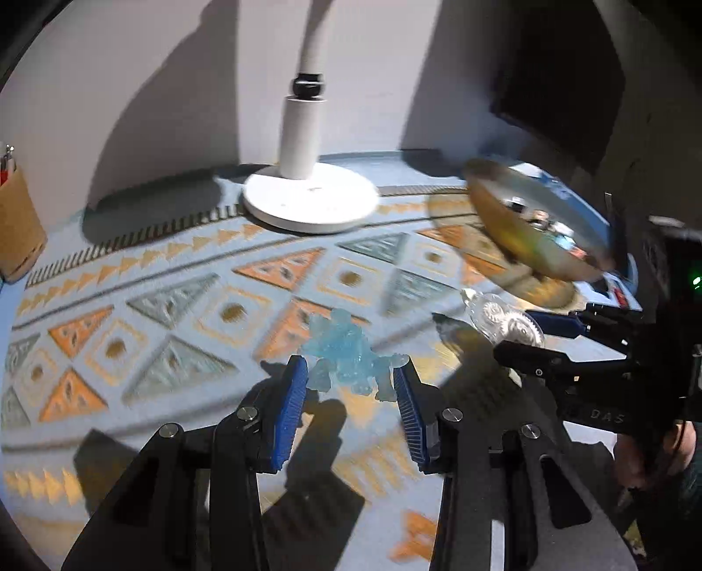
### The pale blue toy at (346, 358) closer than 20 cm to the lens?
Yes.

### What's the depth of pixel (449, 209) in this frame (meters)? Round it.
It's 0.35 m away.

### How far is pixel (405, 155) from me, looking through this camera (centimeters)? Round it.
Close to 43 cm.

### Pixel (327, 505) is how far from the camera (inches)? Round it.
Its depth is about 4 in.

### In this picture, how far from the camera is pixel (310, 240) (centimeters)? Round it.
Roughly 25 cm from the viewpoint.

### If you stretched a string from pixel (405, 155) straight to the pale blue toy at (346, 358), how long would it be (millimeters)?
That's roughly 424 mm.

